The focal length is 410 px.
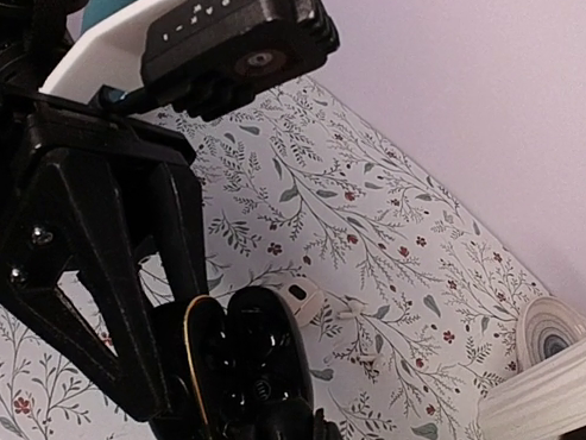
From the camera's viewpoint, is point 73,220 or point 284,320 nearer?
point 73,220

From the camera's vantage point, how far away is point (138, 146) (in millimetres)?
134

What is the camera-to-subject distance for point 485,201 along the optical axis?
1.958 feet

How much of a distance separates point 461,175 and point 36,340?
24.26 inches

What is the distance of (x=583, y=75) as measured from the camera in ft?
1.361

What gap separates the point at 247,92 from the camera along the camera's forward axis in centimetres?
12.2

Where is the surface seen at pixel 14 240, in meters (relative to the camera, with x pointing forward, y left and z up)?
(0.106, 0.087, -0.006)

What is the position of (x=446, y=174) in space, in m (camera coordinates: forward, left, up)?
(0.629, -0.250, 0.075)

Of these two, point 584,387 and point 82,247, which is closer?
point 82,247

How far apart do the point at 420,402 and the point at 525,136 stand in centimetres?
39.1

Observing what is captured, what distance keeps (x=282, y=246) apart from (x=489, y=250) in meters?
0.334

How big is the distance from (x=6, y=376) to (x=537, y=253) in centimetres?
70.7

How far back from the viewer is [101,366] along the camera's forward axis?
10.6cm

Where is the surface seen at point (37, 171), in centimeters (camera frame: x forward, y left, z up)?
(9.8, 7.2, 1.4)

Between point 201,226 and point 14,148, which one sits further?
point 201,226

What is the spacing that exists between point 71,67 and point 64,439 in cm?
30.6

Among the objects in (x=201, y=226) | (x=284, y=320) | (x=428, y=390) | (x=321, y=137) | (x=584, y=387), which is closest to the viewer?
(x=284, y=320)

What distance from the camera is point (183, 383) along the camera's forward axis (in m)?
0.102

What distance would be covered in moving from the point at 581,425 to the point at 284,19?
0.411m

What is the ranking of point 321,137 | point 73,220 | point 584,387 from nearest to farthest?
point 73,220, point 584,387, point 321,137

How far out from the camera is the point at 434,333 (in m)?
0.449

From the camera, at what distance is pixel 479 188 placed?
59.5 centimetres

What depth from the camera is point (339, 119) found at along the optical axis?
2.189 feet
